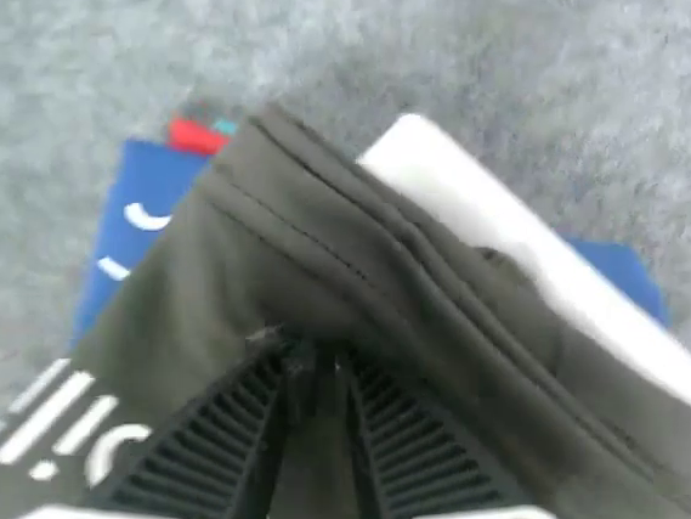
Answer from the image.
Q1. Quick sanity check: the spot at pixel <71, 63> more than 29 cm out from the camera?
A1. No.

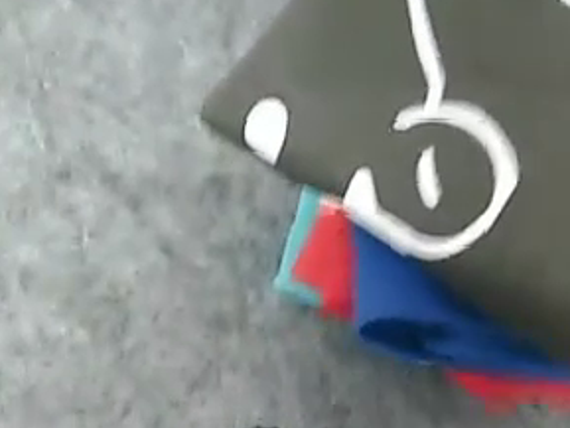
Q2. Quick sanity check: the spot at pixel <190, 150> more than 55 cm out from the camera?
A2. No.

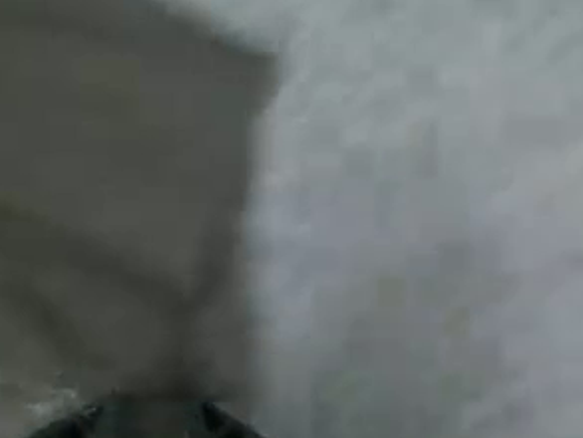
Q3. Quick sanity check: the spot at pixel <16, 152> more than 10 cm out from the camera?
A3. Yes.

